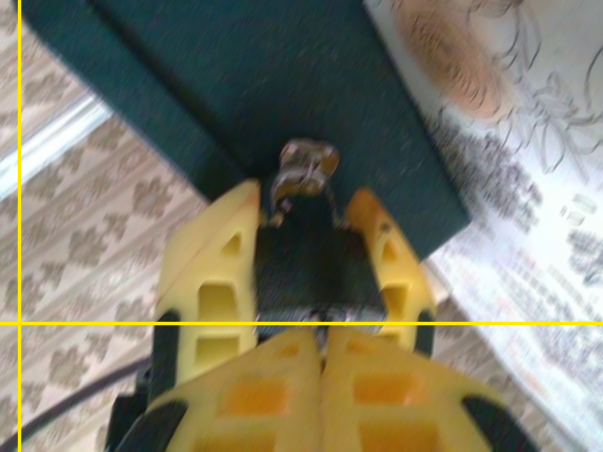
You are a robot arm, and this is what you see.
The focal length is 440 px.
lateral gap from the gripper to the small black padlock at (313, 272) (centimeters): left: 0.2
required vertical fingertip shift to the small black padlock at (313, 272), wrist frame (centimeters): up: 0.6
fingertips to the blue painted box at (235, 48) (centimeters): left: 2.3 / up: 5.4 / forward: 5.7
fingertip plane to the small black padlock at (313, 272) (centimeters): 1.9
